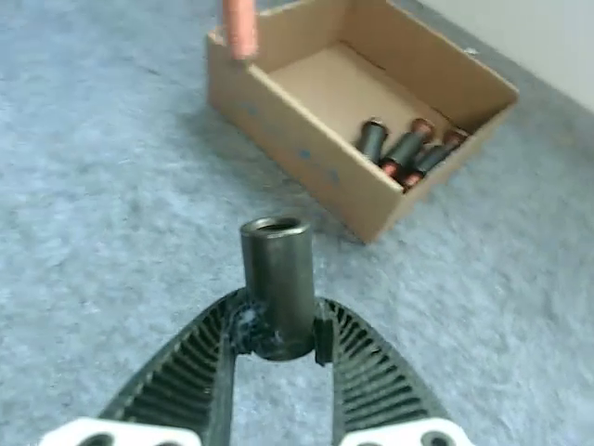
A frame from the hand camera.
How far does the camera sit from the box located at x=306, y=167 in cm? Answer in JSON. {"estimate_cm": 24.6}
Could you estimate how far the sleeve located at x=276, y=269 is from the camera in cm? Answer in JSON. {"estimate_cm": 10.0}
Estimate how far from the lens the spot at x=45, y=122 is. (Unit: cm) Answer in JSON. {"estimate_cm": 24.9}
Tell me if the spot at x=138, y=266 is nearer to the camera than 30 centimeters. Answer in JSON. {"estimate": true}
Is the spot at x=454, y=57 or the spot at x=174, y=154 the nearer one? Answer in JSON. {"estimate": "spot at x=174, y=154"}
How far does the spot at x=45, y=229 lie from the point of view of this shot in cm? Answer in JSON. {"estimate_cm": 21.1}
What's the distance between the spot at x=138, y=266 and the sleeve located at x=276, y=269 in cm? Answer in JSON. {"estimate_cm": 13.7}
If I'm looking through this camera, how far away is the spot at x=28, y=213 in cm? Answer in JSON. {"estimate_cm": 21.4}
